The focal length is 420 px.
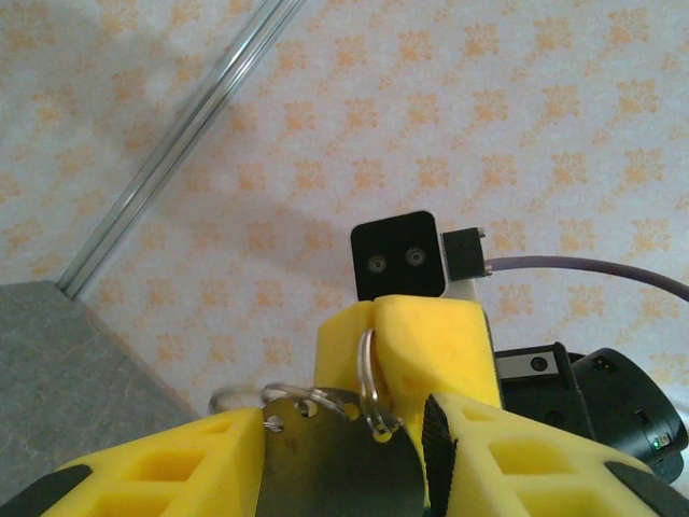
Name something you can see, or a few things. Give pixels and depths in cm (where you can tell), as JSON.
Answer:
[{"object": "dark flat key", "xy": [334, 463], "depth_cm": 8.9}, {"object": "thin silvery keyring", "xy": [367, 366]}]

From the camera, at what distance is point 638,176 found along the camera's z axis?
58.8 centimetres

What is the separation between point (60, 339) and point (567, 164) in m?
0.774

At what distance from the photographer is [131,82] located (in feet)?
1.814

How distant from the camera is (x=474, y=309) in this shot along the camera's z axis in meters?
0.115

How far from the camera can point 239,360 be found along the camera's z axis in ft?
2.301

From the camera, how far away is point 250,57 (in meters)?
0.666

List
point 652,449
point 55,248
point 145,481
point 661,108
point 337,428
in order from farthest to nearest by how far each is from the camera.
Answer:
point 55,248 → point 661,108 → point 652,449 → point 337,428 → point 145,481

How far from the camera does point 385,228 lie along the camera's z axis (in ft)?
0.660

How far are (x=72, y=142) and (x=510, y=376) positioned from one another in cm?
59.3

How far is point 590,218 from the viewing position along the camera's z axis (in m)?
0.603

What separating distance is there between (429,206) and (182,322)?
17.77 inches

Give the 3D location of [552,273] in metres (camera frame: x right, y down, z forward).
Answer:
(0.312, 0.020, 0.616)

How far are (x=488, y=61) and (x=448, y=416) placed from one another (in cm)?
65.8

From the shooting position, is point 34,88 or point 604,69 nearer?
point 34,88

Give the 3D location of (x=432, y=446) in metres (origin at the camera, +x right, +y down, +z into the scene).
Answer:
(0.019, 0.038, 0.086)

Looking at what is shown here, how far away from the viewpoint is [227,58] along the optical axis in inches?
25.96

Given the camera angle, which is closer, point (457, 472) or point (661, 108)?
point (457, 472)
